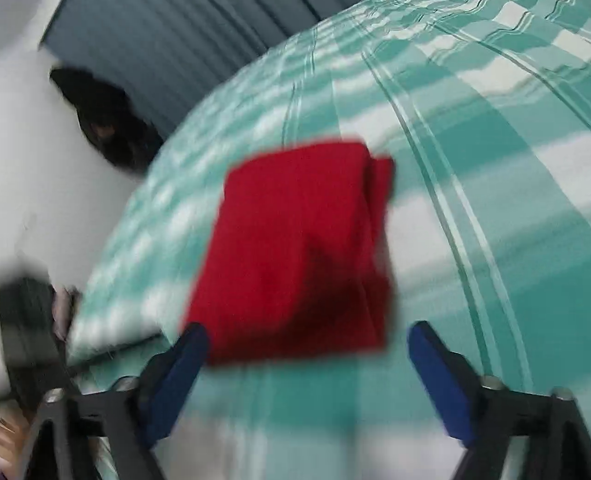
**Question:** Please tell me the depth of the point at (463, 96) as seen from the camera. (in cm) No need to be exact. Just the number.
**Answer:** 24

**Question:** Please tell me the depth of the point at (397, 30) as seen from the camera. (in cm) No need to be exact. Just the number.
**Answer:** 48

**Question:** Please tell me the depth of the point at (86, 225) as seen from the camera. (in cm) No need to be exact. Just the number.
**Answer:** 189

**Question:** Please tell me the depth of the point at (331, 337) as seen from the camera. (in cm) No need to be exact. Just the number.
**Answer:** 18

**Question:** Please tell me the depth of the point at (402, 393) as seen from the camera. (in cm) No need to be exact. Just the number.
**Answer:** 13

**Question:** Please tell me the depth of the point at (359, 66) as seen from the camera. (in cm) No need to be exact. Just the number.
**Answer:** 46

